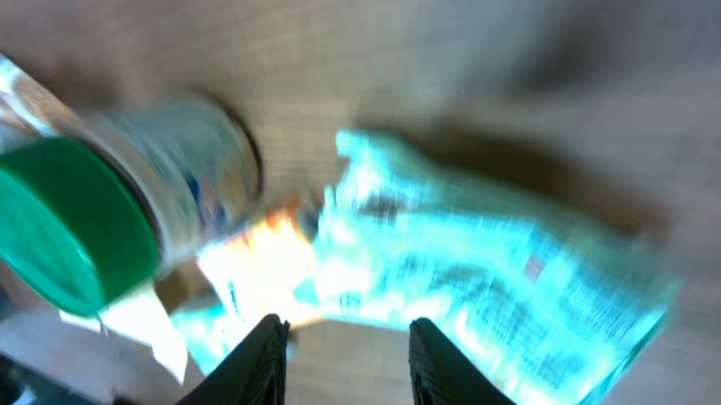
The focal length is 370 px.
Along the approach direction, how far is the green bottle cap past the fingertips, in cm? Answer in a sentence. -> Along the tool axis, the green bottle cap sits beyond the tool tip by 1.9 centimeters.
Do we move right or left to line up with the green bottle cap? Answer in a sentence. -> For alignment with the green bottle cap, the direction of travel is left.
